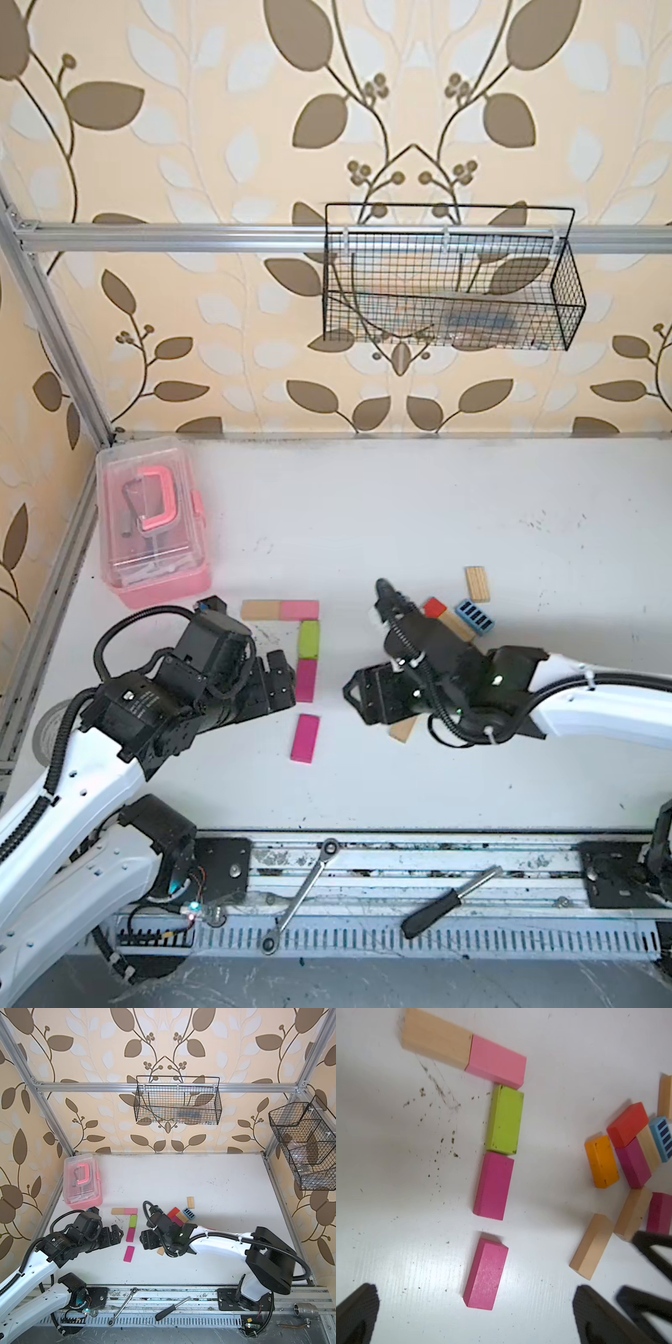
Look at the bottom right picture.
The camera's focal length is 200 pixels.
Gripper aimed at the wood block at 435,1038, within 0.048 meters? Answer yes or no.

No

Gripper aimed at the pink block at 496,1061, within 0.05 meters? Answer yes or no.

No

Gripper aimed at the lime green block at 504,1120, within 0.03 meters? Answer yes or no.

No

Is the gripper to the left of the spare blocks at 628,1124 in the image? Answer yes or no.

Yes

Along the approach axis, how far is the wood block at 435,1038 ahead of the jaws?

14.9 centimeters.

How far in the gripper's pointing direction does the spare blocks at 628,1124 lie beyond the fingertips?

Looks like 20.2 centimeters.

